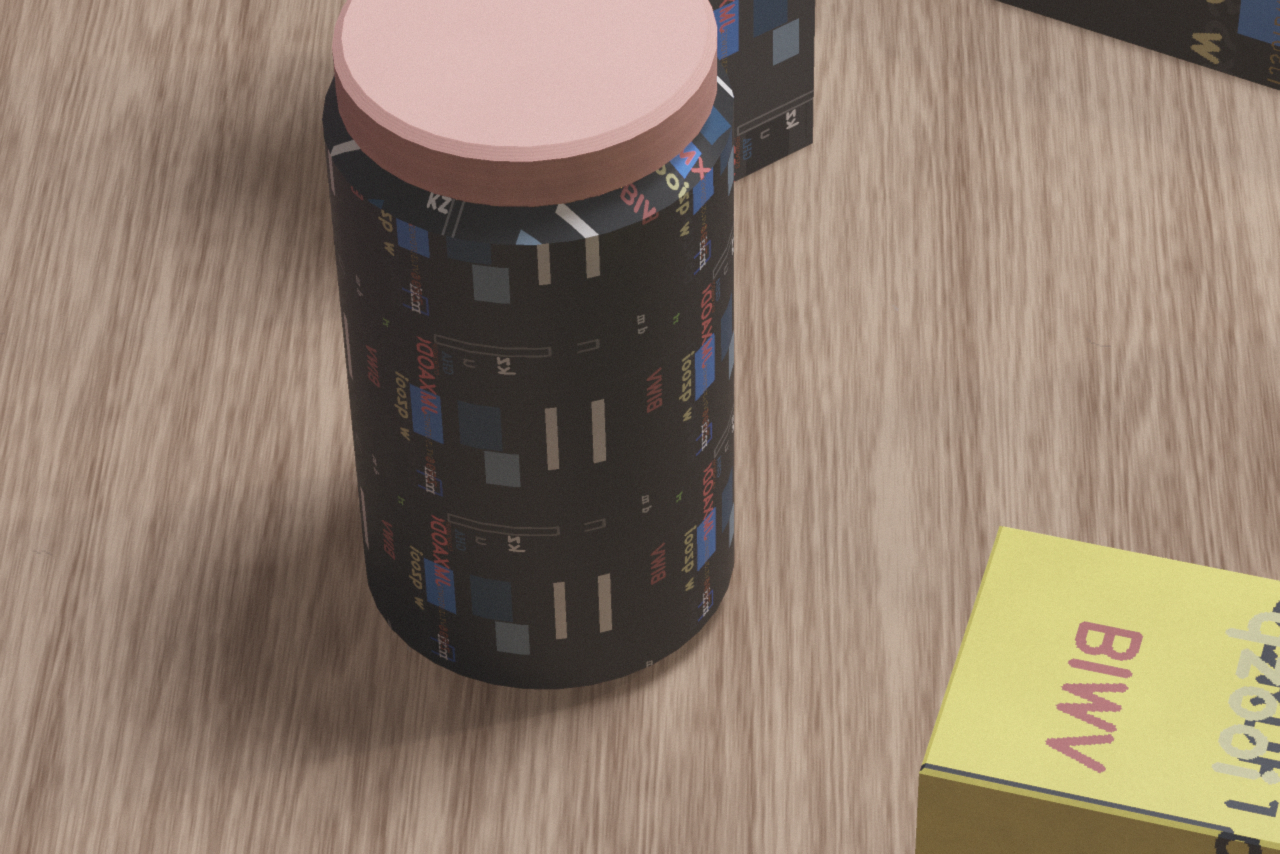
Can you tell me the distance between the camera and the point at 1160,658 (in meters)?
0.707

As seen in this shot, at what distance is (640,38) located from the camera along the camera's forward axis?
75.3 cm

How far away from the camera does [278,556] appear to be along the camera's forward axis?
86.7 cm

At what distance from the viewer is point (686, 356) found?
780 mm

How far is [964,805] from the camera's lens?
0.692 metres

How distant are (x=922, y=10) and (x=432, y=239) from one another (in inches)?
11.44

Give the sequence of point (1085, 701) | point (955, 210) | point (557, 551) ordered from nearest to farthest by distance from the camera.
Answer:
point (1085, 701) < point (557, 551) < point (955, 210)

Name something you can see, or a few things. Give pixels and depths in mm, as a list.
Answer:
- jar (537, 326): 756 mm

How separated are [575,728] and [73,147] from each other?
0.233 metres

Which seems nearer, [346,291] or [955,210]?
[346,291]

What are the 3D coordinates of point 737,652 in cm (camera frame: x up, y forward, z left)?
(-4.9, 84.3, -2.1)

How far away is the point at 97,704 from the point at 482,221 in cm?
16.2

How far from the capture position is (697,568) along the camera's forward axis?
826mm

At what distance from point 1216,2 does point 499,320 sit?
11.28 inches

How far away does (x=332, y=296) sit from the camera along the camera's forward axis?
0.929m

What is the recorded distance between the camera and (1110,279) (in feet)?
3.044

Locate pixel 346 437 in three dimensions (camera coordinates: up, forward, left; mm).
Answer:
(-2, 894, 67)

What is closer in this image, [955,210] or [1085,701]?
[1085,701]
